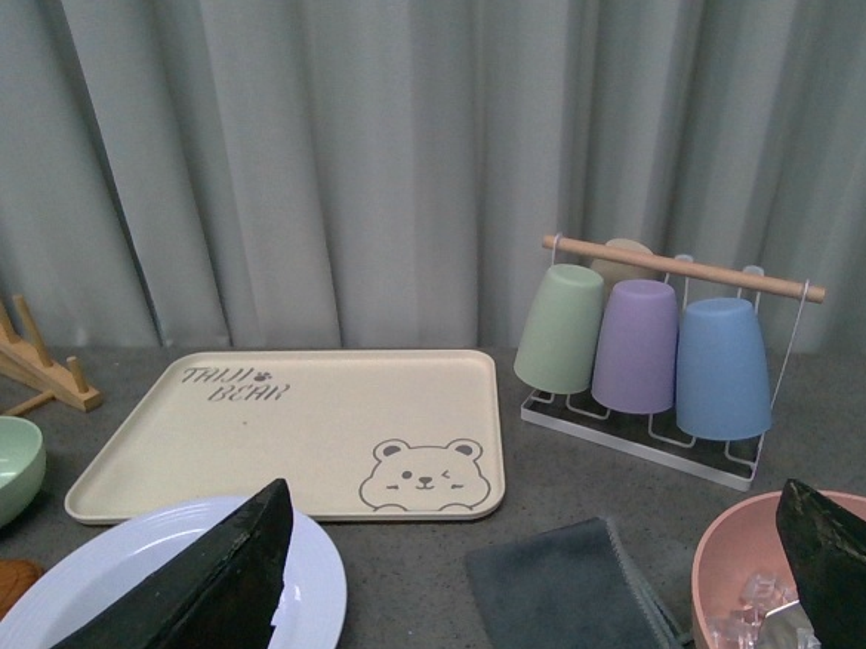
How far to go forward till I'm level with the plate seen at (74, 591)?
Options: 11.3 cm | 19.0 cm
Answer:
19.0 cm
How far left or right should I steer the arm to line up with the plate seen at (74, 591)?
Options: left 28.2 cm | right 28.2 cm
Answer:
left 28.2 cm
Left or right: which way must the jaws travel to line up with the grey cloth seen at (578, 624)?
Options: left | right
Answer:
right
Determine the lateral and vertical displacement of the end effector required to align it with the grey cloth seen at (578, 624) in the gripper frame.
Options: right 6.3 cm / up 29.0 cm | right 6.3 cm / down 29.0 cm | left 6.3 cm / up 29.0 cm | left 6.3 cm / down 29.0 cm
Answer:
right 6.3 cm / down 29.0 cm
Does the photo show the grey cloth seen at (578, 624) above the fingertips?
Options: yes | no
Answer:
no
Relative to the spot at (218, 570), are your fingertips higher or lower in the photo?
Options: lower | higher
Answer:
higher
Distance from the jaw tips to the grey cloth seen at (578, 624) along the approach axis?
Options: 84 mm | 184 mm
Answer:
184 mm
